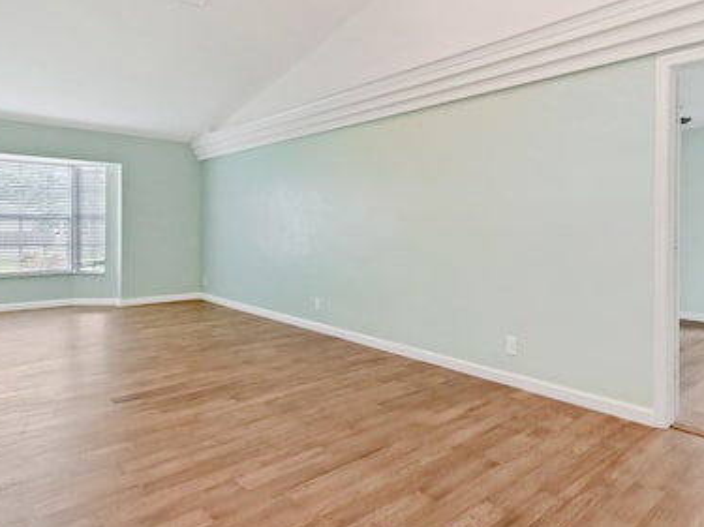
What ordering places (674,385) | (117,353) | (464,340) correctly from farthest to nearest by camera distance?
(117,353)
(464,340)
(674,385)

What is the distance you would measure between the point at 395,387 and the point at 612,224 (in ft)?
6.36

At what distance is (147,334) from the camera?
5653 mm

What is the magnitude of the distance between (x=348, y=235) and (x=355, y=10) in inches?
88.8

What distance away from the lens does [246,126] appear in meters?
6.59

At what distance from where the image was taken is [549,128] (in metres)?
3.18

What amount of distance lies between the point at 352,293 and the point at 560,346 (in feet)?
7.79

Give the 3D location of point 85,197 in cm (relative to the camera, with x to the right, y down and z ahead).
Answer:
(-387, -102, 778)

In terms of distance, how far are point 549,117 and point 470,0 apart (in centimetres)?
118

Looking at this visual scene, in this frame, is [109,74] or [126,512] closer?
[126,512]

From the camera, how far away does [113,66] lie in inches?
215

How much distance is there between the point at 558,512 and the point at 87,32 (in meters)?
5.44

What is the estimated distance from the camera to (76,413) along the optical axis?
338cm

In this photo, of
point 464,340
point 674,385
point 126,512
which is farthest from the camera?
point 464,340

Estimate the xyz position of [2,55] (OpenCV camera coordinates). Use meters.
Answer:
(-3.36, -2.08, 5.16)

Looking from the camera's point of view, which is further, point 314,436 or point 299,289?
point 299,289

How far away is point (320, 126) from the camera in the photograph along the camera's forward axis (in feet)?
17.8

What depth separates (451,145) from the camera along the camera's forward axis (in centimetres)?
392

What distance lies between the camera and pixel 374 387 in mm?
3666

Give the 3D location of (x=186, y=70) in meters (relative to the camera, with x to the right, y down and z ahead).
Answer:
(-1.81, -2.20, 5.61)

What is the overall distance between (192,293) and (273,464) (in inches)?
235

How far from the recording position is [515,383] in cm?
348

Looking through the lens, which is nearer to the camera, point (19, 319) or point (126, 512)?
point (126, 512)
